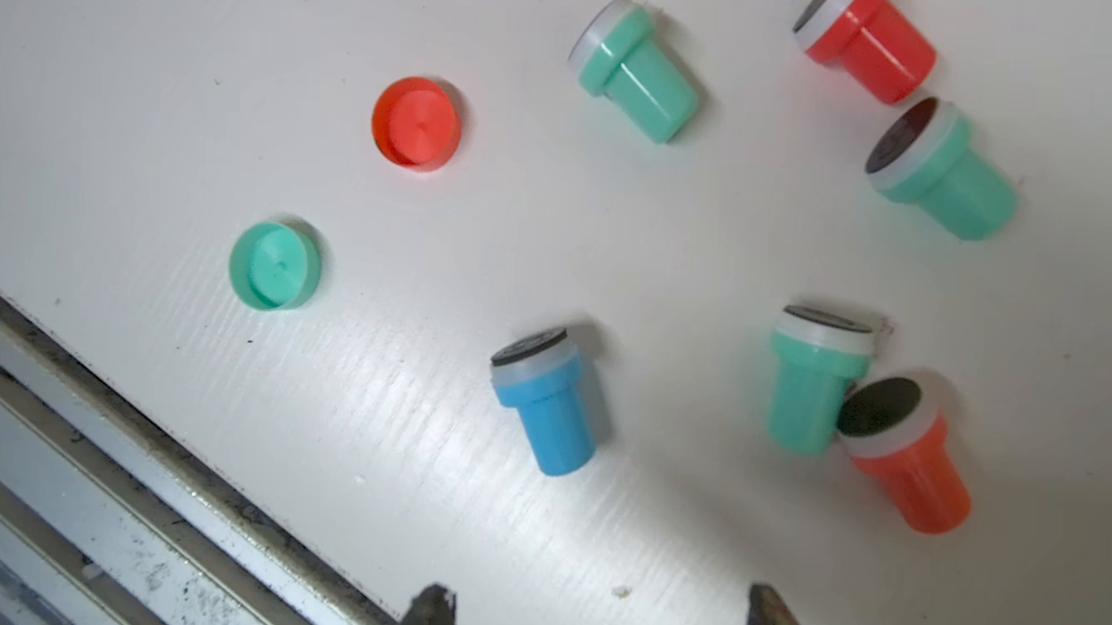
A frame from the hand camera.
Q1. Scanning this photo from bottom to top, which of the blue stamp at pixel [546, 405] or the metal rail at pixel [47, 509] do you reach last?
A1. the blue stamp

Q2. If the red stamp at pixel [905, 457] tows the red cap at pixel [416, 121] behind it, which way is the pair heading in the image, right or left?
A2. right

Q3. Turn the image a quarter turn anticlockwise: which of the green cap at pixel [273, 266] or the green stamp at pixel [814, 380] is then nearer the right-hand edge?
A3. the green stamp

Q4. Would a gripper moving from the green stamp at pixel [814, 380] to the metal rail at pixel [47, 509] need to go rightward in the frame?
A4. no

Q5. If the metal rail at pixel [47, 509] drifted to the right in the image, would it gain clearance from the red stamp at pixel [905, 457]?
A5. no

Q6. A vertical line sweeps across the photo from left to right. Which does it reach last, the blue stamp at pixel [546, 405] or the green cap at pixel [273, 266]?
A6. the blue stamp

